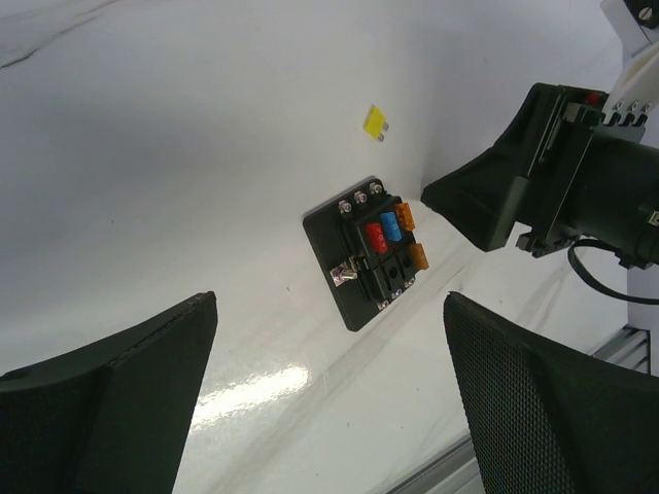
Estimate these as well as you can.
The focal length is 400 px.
distance camera to the fuse box at [362, 257] (centimetres) = 26
depth reading for the spot at [465, 359] (centimetres) = 12
camera range to the spot at [346, 149] (centimetres) = 27
proximity winner the spot at [437, 474] vs the spot at [267, 454] = spot at [267, 454]
estimated 3D distance, the fuse box at [362, 257] to the spot at [346, 149] (centimetres) = 7
depth of the spot at [110, 312] (centimetres) = 19
distance camera to the spot at [339, 298] (centimetres) = 26
est. distance the spot at [339, 298] to the spot at [110, 312] (centimetres) = 13
